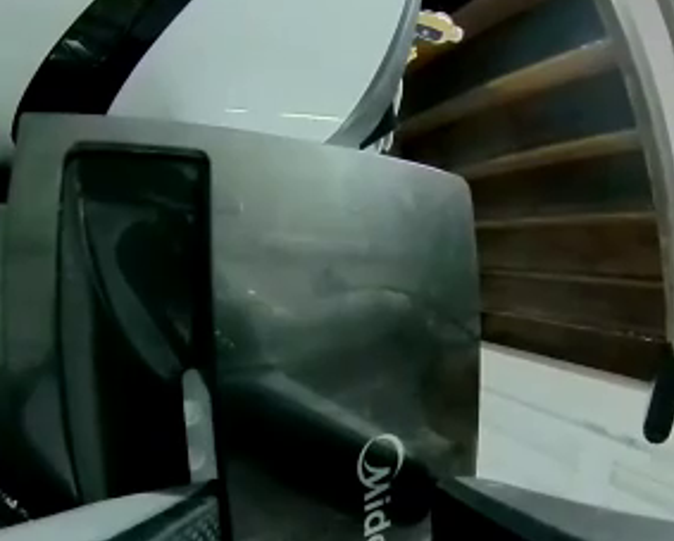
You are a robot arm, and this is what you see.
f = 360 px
Q1. distance from camera to the spot at (346, 327)? Roughly is fine.
A1. Roughly 9 cm

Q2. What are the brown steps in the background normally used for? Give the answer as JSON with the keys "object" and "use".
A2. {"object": "stairs", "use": "walking up or down between floors"}

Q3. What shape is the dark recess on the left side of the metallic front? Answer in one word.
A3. Rectangular

Q4. Need to know if the spot at (286, 401) is further from the camera than the spot at (513, 179). True or false?
A4. False

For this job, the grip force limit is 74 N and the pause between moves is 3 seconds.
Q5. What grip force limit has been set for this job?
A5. The grip force limit is set to 74 N.

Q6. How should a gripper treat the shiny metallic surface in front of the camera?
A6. Touch it gently and avoid scraping it, since a glossy finish can show scratches.

